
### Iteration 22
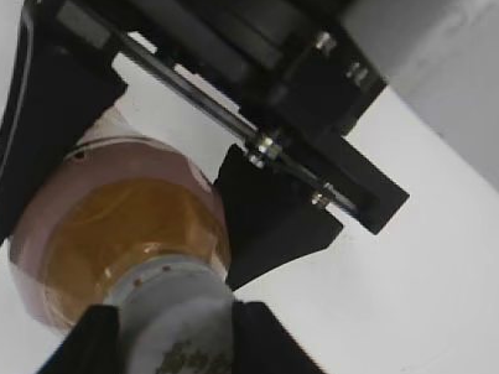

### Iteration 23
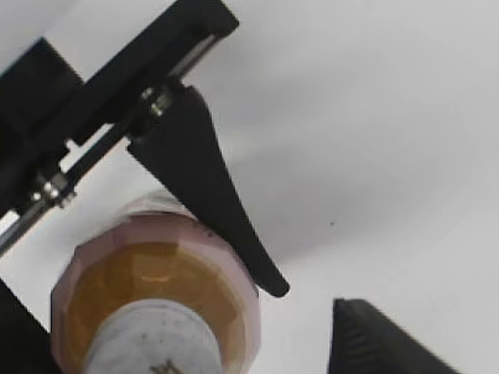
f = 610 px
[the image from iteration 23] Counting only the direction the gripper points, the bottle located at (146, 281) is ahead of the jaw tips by 3.9 centimeters.
